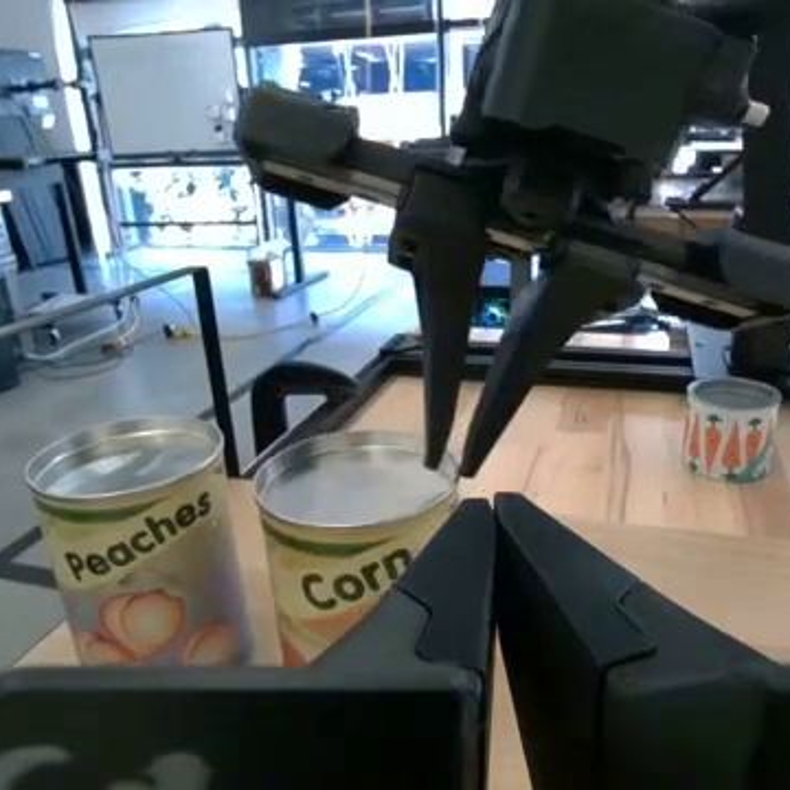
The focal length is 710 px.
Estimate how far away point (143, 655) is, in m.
0.255
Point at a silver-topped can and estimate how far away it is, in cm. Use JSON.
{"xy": [123, 481], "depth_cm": 24.7}
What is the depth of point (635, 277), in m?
0.223
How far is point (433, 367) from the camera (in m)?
0.231
